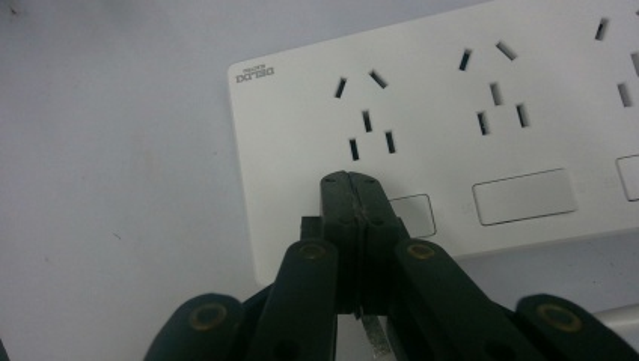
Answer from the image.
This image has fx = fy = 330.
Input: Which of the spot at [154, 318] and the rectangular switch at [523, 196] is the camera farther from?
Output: the spot at [154, 318]
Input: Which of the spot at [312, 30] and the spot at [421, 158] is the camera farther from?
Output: the spot at [312, 30]
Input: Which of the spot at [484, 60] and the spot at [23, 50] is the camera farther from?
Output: the spot at [23, 50]
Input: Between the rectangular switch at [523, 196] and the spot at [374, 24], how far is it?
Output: 3.7 inches
